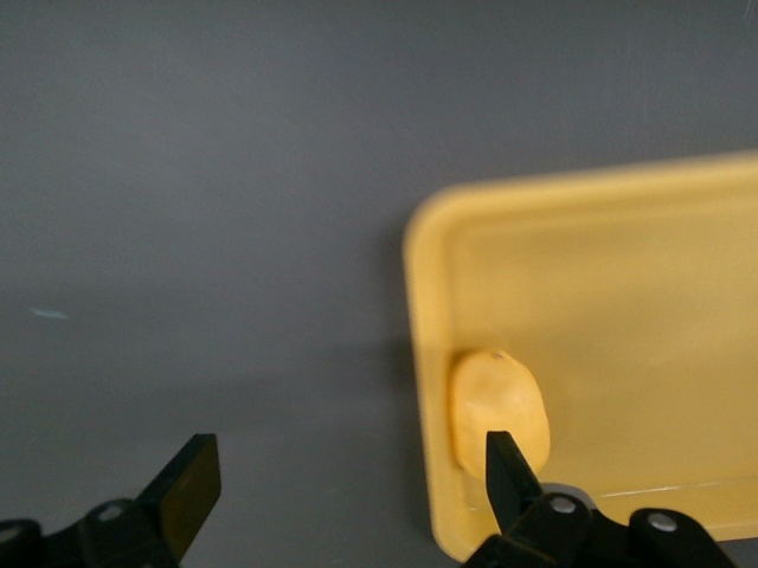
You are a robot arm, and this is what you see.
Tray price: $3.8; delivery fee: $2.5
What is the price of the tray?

The tray's price is $3.8.

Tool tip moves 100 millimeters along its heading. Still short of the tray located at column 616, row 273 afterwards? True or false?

True

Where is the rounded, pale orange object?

In the yellow tray

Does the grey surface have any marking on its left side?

Yes, there is a small pale streak on the left side of the grey surface.

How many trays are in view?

One tray

